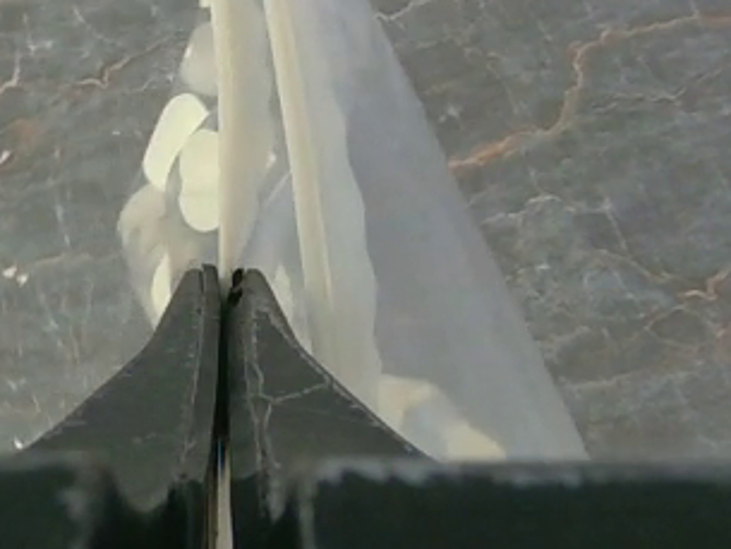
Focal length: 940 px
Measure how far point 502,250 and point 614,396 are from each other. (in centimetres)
About 7.4 cm.
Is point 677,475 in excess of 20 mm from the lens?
Yes.
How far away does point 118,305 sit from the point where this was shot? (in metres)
About 0.414 m.
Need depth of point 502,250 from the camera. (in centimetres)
About 41.7 cm.
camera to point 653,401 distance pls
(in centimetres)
About 39.8 cm.
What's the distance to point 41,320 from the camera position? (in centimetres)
About 41.3 cm.
